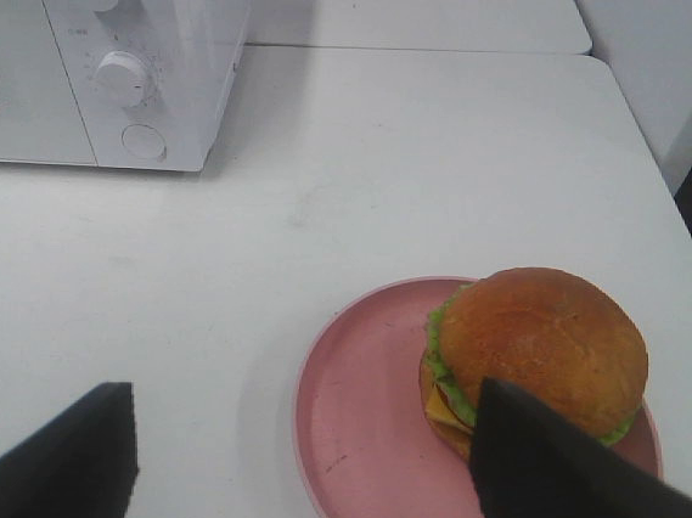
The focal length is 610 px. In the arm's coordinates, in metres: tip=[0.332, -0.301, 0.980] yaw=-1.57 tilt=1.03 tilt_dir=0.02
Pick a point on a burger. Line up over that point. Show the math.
Burger: pixel (543, 344)
Spot straight below the gripper: below the picture
Offset right in the picture ≈ 0.118 m
Offset up in the picture ≈ 0.105 m
Picture right, in the arm's axes = (cos(yaw), sin(yaw)) = (cos(-1.57), sin(-1.57)) = (0.001, -1.000)
Picture up, in the arm's axes = (-sin(yaw), cos(yaw)) = (1.000, 0.001)
Move = offset right · picture right + offset up · picture up = 0.118 · (0.001, -1.000) + 0.105 · (1.000, 0.001) = (0.105, -0.118) m
New position = tip + move = (0.332, -0.301) + (0.105, -0.118) = (0.437, -0.419) m
Length of the move = √(0.105² + (-0.118)²) = 0.158 m
Lined up to begin with (within 0.02 m)? 0.158 ≥ 0.02, so no
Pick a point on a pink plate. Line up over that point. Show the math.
Pink plate: pixel (358, 426)
Spot straight below the gripper: below the picture
Offset right in the picture ≈ 0.035 m
Offset up in the picture ≈ 0.109 m
Picture right, in the arm's axes = (cos(yaw), sin(yaw)) = (cos(-1.57), sin(-1.57)) = (0.001, -1.000)
Picture up, in the arm's axes = (-sin(yaw), cos(yaw)) = (1.000, 0.001)
Move = offset right · picture right + offset up · picture up = 0.035 · (0.001, -1.000) + 0.109 · (1.000, 0.001) = (0.109, -0.035) m
New position = tip + move = (0.332, -0.301) + (0.109, -0.035) = (0.441, -0.336) m
Length of the move = √(0.109² + (-0.035)²) = 0.114 m
Lined up to begin with (within 0.02 m)? 0.114 ≥ 0.02, so no
